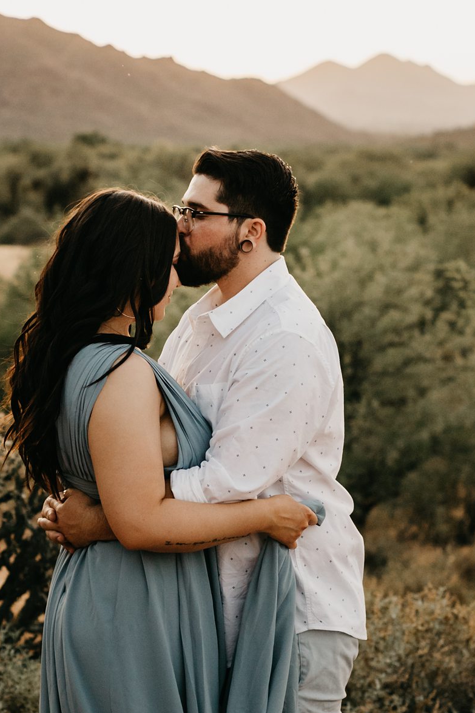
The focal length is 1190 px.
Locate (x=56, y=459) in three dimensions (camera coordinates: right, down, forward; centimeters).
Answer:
(-45, 25, 292)

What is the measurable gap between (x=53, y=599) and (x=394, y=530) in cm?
778

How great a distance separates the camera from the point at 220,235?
9.75 feet

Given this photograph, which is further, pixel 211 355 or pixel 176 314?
pixel 176 314

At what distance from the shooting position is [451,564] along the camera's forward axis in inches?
379

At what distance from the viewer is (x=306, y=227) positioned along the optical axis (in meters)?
13.6

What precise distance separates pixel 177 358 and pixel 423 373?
7245mm

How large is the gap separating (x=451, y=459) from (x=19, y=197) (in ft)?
80.4

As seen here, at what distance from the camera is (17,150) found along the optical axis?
146 feet

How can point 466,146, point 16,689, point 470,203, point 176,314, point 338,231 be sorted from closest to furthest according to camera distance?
point 16,689 → point 176,314 → point 338,231 → point 470,203 → point 466,146

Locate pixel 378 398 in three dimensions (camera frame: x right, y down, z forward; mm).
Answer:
(1182, 354, 10086)

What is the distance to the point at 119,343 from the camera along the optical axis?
277 centimetres

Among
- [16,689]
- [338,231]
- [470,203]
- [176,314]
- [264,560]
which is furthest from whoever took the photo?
[470,203]

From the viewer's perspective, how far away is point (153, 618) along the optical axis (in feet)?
8.96

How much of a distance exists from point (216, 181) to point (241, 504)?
81 centimetres

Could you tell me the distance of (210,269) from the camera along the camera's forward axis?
9.85 feet

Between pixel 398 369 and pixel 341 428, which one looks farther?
pixel 398 369

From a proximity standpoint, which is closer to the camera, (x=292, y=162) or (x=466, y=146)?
(x=292, y=162)

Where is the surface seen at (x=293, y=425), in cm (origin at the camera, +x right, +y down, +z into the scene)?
(13, 16, 275)

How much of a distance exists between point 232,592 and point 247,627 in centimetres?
11

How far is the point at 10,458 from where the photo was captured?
5567 mm

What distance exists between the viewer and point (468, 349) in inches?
446

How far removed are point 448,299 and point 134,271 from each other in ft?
33.6
